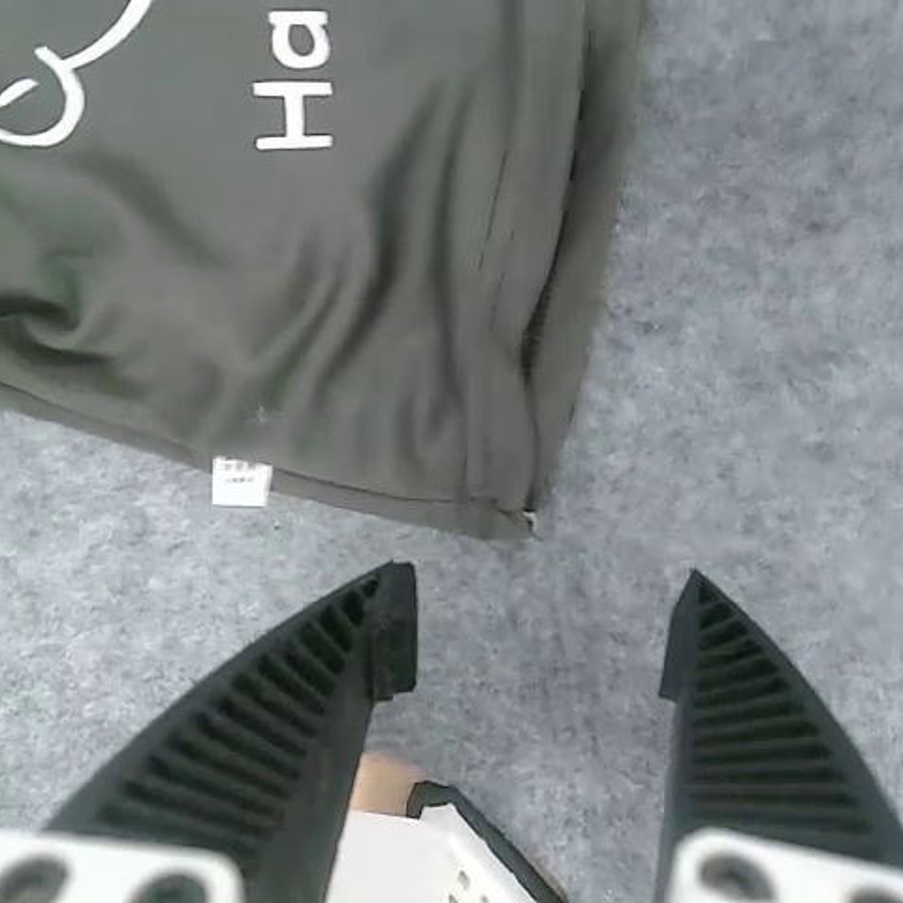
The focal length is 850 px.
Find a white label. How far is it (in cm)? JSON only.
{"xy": [237, 482], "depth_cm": 24.4}
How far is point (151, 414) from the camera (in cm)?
24.0
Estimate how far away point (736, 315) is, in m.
0.234
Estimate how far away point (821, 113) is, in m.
0.225
